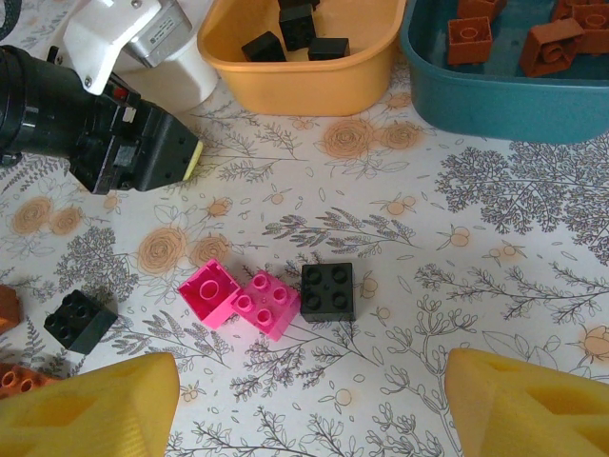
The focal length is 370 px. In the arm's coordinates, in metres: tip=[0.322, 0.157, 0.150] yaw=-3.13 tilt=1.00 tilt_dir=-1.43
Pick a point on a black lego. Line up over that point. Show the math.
Black lego: pixel (327, 290)
Spot straight below the gripper: (359, 416)
Error right in the picture: about -0.011 m
Error up in the picture: about 0.067 m
Picture right, in the arm's axes = (cos(yaw), sin(yaw)) = (cos(-3.13), sin(-3.13)) = (-1.000, -0.012)
Picture up, in the arm's axes = (-sin(yaw), cos(yaw)) = (0.012, -1.000)
Move = error right * picture right + error up * picture up = -0.011 * (-1.000, -0.012) + 0.067 * (0.012, -1.000) = (0.012, -0.067) m
Goal = tip + move = (0.322, 0.157) + (0.012, -0.067) = (0.334, 0.090) m
Length of the move = sqrt(0.012^2 + (-0.067)^2) = 0.068 m
Lined up already (within 0.02 m)? 0.068 >= 0.02, so no
